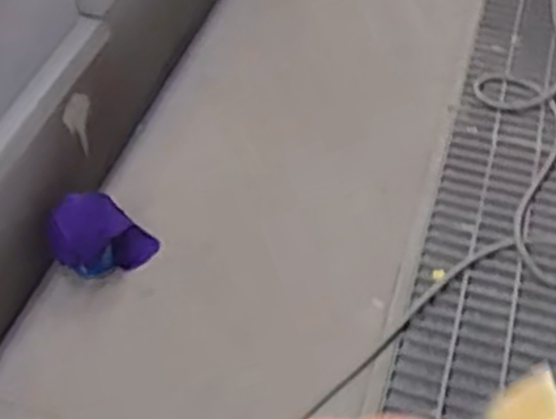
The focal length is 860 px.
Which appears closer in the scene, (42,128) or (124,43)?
(42,128)

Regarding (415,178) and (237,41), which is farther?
(237,41)

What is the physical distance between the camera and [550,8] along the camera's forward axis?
251.6cm

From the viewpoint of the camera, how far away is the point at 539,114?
2.220 meters

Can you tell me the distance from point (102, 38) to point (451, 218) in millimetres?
888

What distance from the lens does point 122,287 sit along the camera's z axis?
1855mm

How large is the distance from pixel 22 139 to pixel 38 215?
0.234 m

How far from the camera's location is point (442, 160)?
213.8 cm

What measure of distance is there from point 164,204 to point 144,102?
29.1cm

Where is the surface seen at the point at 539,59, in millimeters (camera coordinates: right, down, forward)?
(726, -416, 2359)

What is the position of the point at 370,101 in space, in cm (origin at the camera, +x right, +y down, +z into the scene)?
(25.3, -29.5, 233.9)

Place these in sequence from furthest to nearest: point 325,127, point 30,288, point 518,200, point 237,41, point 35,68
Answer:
point 237,41 > point 325,127 > point 518,200 > point 30,288 > point 35,68

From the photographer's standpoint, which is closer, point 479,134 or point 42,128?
point 42,128

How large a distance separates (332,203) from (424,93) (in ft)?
1.581

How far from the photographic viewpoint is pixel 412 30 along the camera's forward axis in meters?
2.488

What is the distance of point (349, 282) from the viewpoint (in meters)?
1.868

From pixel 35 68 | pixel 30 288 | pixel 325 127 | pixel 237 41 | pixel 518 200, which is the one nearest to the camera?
pixel 35 68

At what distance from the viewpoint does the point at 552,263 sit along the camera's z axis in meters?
1.919

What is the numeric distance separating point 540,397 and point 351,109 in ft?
6.652

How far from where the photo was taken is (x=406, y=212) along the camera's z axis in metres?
2.026

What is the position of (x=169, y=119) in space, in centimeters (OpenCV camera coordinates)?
(-28.0, -23.2, 223.6)

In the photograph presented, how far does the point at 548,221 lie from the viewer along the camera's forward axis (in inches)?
78.47

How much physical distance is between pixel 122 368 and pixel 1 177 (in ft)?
1.443
